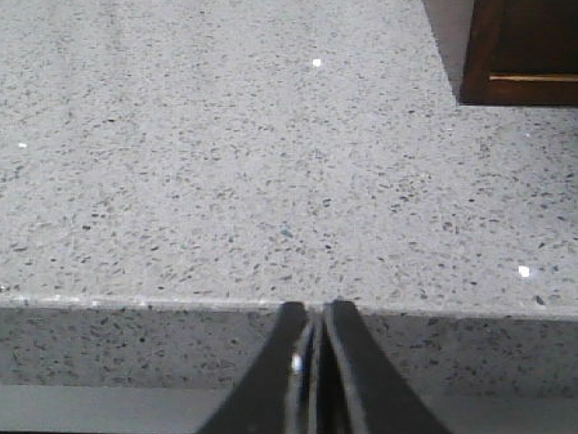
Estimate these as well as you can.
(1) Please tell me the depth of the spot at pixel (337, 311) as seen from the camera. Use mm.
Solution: 109 millimeters
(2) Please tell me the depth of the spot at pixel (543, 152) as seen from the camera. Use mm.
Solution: 248 millimeters
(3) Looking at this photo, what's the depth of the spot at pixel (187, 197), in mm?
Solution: 233 millimeters
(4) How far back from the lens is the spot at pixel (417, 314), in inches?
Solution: 7.5 inches
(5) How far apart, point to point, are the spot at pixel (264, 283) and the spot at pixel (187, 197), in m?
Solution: 0.053 meters
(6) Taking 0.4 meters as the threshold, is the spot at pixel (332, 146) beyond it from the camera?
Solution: no
